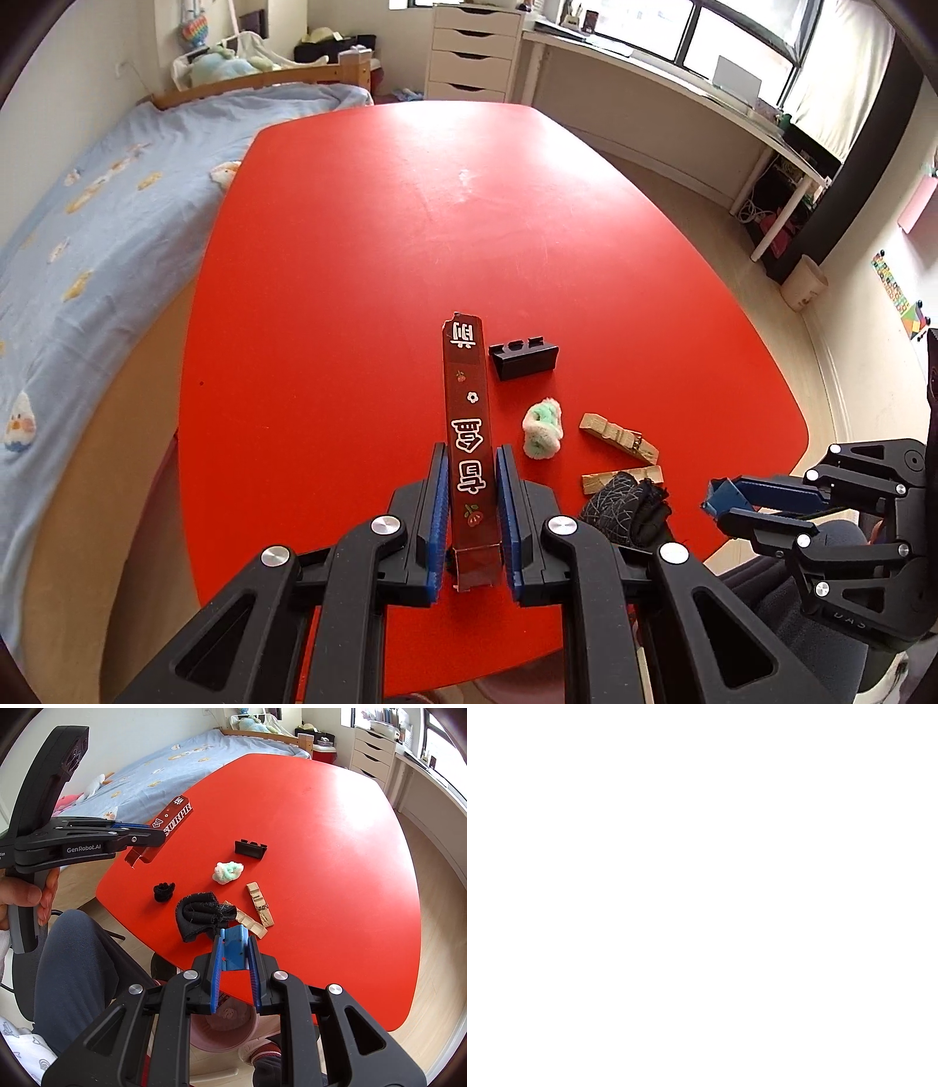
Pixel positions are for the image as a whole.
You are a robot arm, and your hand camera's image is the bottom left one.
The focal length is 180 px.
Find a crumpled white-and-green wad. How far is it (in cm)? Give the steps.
Position in the image: (228, 872)
Edge pixels: (214, 868), (239, 876)
Apparent span = sqrt((239 - 214)^2 + (876 - 868)^2) = 26 px
Actual span ≈ 3.3 cm
Depth = focal length * actual span / apparent span = 180 * 3.3 / 26 = 22.8 cm
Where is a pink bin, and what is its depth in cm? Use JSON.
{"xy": [224, 1029], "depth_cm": 47.2}
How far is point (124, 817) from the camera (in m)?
0.544
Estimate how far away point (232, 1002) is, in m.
0.528
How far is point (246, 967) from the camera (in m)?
0.111
